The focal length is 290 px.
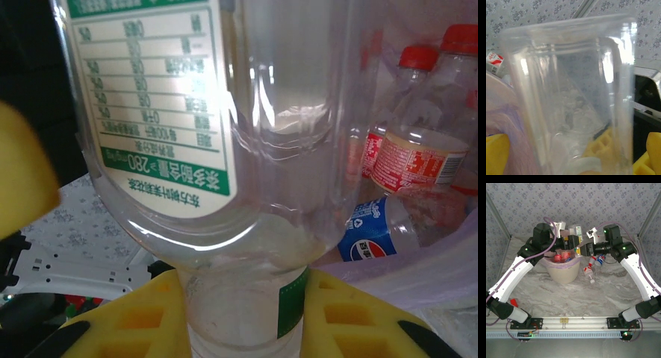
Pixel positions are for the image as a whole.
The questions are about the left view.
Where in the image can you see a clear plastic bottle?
[224,111]

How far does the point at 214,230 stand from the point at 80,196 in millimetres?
737

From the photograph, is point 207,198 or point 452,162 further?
point 452,162

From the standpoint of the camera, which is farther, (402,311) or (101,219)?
(101,219)

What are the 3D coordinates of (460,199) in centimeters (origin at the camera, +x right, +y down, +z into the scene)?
(15.4, 1.4, 20.1)

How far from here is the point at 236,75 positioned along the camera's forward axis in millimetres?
58

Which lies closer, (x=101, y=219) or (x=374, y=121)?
(x=374, y=121)

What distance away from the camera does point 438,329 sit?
33.2 cm

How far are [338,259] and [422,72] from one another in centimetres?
19.1

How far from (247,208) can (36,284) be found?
438 millimetres

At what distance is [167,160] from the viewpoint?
0.07 metres

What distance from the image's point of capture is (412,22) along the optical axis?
0.25 meters

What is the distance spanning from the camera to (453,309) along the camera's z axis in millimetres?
330

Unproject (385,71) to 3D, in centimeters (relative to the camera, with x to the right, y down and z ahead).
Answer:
(15.5, -11.4, 30.7)

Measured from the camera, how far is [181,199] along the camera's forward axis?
2.72 inches

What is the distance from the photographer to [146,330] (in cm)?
6.0

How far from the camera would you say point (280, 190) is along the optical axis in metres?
0.07

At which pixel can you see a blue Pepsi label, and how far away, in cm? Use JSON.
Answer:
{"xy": [366, 239], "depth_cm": 21.2}

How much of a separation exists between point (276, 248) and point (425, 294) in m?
0.08
